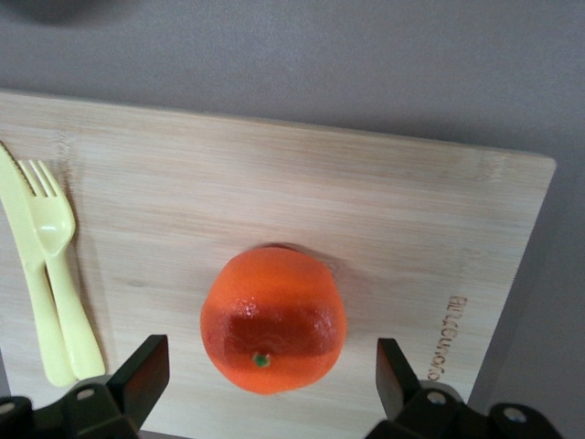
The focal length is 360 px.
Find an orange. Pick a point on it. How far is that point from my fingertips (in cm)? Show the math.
Where the fingertips would meet: pixel (273, 357), depth ≈ 16.4 cm
Orange: pixel (275, 324), depth ≈ 16.0 cm
Forward = object depth - fingertip depth = 16.0 - 16.4 = -0.4 cm
Right of the fingertips ≈ 0.1 cm
Down from the fingertips ≈ -1.7 cm
Straight-line distance = √(forward² + right² + down²) = √((-0.4)² + 0.1² + (-1.7)²) = 1.7 cm
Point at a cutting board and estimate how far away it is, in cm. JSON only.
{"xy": [419, 224], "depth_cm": 19.3}
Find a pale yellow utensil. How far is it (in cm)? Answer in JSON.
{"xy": [49, 208], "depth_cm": 20.4}
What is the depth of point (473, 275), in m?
0.20
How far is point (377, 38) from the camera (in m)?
0.18
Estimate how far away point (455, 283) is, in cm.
20.3
